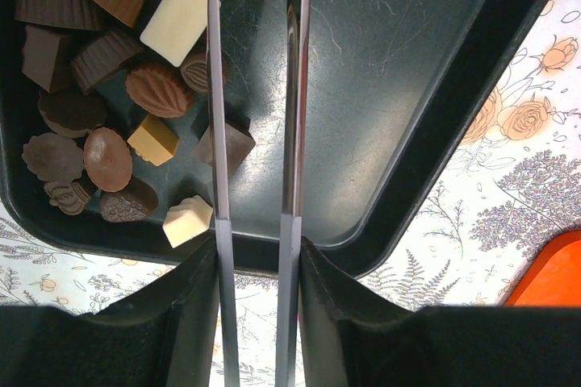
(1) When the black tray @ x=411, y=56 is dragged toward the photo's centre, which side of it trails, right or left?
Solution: Right.
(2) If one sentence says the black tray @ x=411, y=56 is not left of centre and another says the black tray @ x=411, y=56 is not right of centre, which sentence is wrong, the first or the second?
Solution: The second.
